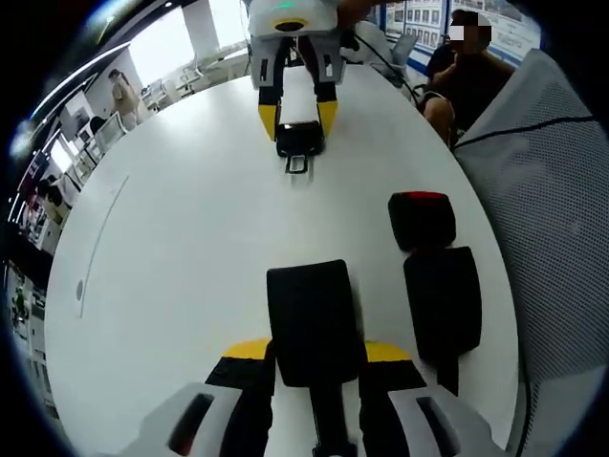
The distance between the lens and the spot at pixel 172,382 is 10.6 centimeters.
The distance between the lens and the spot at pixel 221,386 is 5.3 centimeters.
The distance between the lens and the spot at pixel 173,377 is 10.9 centimeters.
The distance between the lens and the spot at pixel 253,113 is 29.9 centimeters.
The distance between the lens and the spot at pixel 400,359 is 7.1 centimeters.
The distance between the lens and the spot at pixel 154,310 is 14.1 centimeters.
